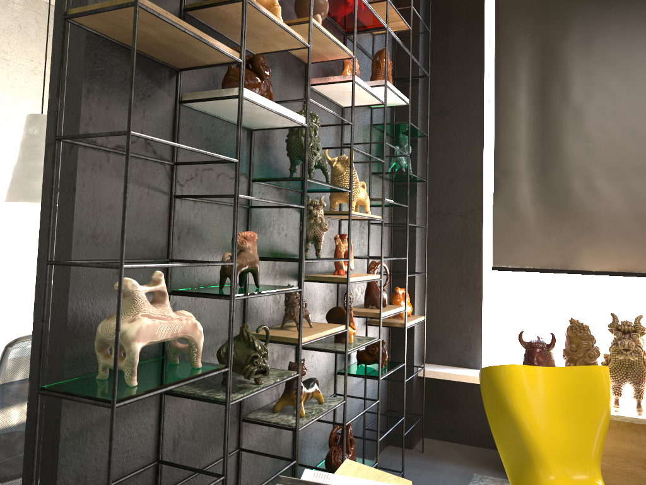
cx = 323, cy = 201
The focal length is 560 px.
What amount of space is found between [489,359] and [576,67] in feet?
7.55

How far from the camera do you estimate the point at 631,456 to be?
10.5ft

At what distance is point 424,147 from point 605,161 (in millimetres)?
1284

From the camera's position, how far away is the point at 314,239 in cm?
251

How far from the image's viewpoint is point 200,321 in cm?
210

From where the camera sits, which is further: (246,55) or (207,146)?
(246,55)

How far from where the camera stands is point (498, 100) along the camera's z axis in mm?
4279

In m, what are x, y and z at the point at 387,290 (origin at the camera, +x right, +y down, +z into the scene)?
(0.48, 0.65, 4.11)

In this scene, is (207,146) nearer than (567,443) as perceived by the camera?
Yes

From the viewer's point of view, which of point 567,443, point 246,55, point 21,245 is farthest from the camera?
point 567,443

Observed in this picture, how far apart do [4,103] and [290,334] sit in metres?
1.41

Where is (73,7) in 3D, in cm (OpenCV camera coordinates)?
(-74, -57, 165)

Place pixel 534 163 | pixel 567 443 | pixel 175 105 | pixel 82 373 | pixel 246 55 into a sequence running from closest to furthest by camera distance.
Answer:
pixel 82 373
pixel 175 105
pixel 246 55
pixel 567 443
pixel 534 163

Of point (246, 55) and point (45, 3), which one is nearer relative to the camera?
point (45, 3)

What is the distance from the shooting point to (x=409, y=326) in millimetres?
3666

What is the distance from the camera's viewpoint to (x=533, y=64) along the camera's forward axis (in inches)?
165

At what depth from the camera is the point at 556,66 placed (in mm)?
4094

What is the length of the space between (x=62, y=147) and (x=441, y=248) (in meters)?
3.26

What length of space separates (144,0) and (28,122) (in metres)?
0.46

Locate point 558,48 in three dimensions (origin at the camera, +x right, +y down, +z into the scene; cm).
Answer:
(173, -113, 410)

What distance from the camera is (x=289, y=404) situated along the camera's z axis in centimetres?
241

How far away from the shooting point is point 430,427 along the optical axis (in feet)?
14.0

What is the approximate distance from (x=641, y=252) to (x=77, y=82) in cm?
367
